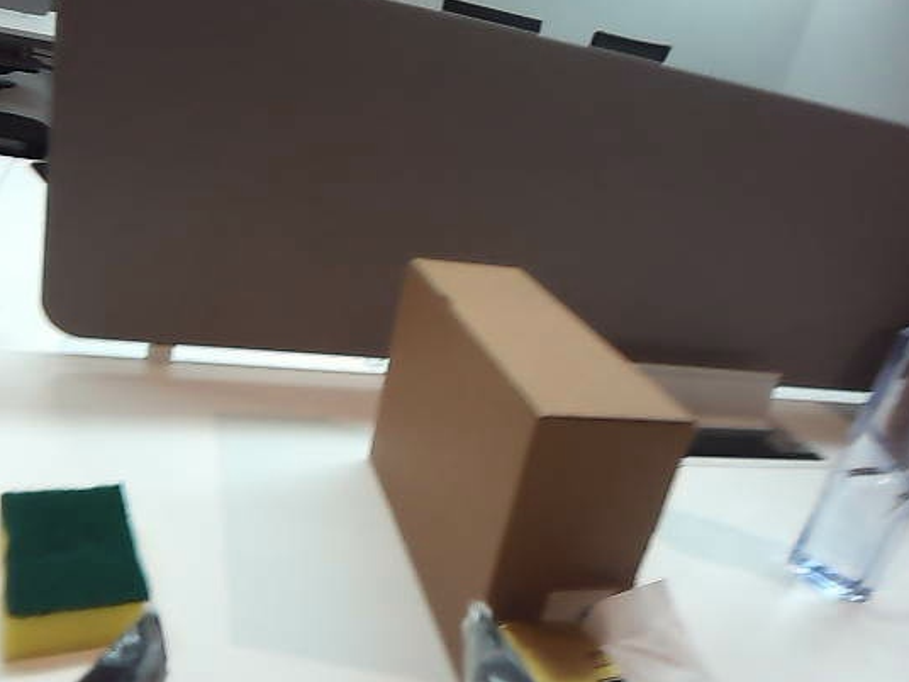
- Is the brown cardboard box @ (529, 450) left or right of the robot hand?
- Right
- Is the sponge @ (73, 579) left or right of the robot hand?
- Left
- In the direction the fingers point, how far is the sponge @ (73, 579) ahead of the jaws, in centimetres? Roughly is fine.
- 23 centimetres
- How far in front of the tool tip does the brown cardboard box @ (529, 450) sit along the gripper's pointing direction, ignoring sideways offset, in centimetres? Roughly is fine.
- 24 centimetres
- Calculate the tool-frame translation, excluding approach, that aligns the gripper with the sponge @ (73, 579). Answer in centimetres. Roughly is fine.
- Left by 16 centimetres, down by 23 centimetres
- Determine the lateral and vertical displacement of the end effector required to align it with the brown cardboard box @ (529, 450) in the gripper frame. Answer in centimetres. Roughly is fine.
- Right by 7 centimetres, down by 15 centimetres
